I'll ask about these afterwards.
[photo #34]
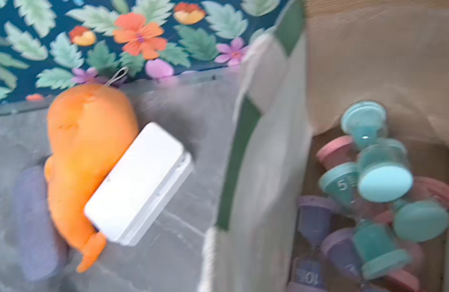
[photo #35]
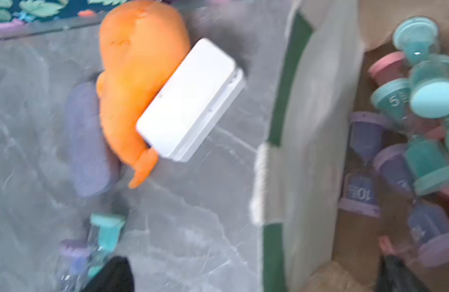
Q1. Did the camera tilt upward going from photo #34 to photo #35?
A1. No

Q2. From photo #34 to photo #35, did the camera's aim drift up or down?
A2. Down

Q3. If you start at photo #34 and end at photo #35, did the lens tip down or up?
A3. Down

